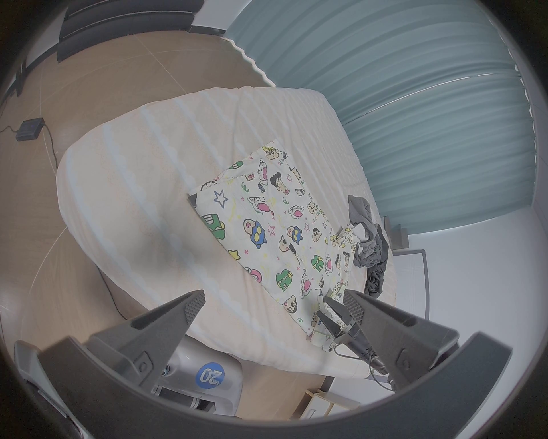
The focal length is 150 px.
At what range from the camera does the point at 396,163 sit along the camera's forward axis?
1178 mm

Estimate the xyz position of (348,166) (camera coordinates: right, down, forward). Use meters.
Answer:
(0.472, -0.338, 0.845)

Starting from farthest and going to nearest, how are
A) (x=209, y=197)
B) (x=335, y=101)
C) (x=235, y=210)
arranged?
1. (x=335, y=101)
2. (x=235, y=210)
3. (x=209, y=197)

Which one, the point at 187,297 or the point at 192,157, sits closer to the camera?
the point at 187,297

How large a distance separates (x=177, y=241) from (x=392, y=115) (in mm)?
1686

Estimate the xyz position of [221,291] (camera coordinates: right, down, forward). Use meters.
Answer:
(-0.084, 0.115, 0.219)

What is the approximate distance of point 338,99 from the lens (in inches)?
41.83

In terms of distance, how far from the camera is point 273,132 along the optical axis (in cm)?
39.6

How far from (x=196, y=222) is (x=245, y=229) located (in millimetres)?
79

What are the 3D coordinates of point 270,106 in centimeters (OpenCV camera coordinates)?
(-1.1, -37.6, 41.7)

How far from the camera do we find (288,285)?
308mm

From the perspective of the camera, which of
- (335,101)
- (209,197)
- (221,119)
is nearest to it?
(209,197)

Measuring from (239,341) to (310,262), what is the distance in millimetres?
259

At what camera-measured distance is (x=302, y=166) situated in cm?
45.7

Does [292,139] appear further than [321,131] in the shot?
No

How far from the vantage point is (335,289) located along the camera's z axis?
0.462m

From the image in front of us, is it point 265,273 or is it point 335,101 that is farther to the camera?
point 335,101

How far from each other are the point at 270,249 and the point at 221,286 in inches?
4.37

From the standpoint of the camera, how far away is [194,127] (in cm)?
23.5

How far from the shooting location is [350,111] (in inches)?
42.90

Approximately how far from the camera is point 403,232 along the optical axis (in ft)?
5.399

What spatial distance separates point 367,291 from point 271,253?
700 millimetres

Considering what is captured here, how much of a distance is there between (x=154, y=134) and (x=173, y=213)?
0.141m
